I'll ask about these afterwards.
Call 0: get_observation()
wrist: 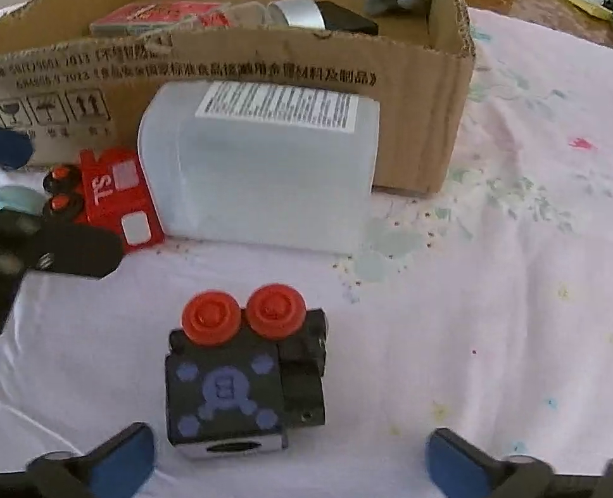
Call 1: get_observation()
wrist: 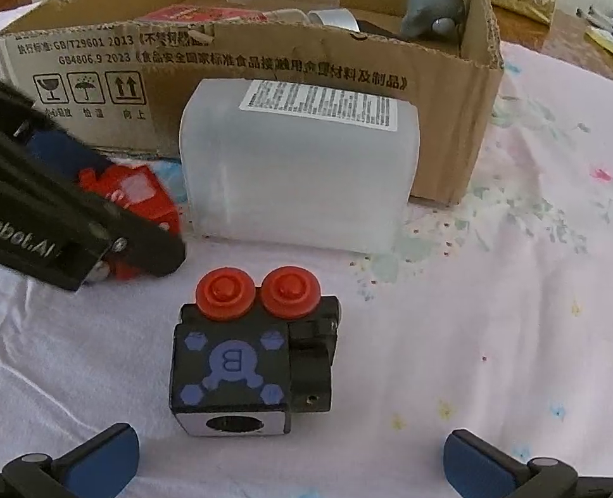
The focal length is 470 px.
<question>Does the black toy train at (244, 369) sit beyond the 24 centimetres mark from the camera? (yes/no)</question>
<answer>No</answer>
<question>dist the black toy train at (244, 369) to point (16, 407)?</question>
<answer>Around 9.4 centimetres</answer>
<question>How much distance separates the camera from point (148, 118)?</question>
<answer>Around 21.6 centimetres</answer>
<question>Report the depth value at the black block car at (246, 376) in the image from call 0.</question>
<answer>Around 13.5 centimetres</answer>
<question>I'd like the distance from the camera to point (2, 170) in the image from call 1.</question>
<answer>Around 10.1 centimetres</answer>
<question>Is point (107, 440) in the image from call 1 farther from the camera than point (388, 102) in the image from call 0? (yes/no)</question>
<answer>No</answer>
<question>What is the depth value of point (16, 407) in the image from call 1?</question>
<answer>Around 14.4 centimetres</answer>
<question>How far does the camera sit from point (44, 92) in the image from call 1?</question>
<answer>Around 21.4 centimetres</answer>
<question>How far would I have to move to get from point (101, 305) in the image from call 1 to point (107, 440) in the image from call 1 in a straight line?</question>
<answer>Around 8.2 centimetres</answer>
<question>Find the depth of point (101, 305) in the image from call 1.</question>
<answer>Around 17.6 centimetres</answer>
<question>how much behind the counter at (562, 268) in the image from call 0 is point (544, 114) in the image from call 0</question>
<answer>Around 7.5 centimetres</answer>
